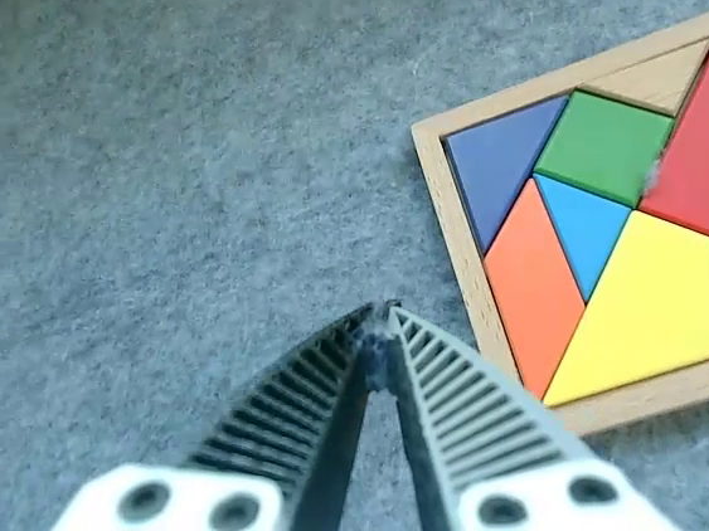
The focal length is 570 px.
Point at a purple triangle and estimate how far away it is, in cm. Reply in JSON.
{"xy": [500, 159], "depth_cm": 20.3}
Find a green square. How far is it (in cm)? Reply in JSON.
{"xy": [605, 145], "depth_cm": 19.5}
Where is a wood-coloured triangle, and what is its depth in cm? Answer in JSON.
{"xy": [655, 74], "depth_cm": 20.3}
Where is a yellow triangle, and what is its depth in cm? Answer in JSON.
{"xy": [686, 306], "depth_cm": 17.0}
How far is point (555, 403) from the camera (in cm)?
16.8
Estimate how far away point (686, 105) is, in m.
0.195
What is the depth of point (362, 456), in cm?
18.3
